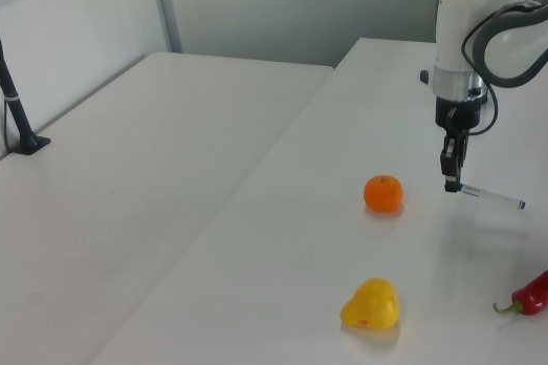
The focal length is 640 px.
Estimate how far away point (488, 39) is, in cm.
88.6
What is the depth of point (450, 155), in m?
1.06
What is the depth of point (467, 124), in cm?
105.4
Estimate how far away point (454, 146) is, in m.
1.07
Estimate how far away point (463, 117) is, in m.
1.05
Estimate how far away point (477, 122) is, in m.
1.06
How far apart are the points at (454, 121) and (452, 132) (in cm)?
2.1
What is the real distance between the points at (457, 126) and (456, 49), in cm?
12.9
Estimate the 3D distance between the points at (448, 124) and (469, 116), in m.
0.04
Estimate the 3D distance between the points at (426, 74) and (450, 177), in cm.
18.3
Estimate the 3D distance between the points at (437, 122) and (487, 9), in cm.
20.0
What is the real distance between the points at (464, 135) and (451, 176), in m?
0.07
